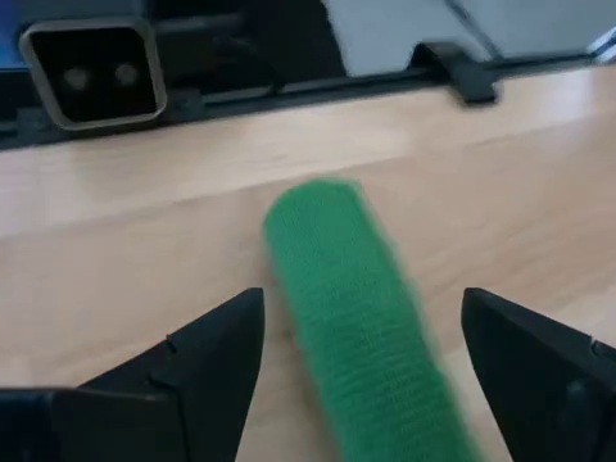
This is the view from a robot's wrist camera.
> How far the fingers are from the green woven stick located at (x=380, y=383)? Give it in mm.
24
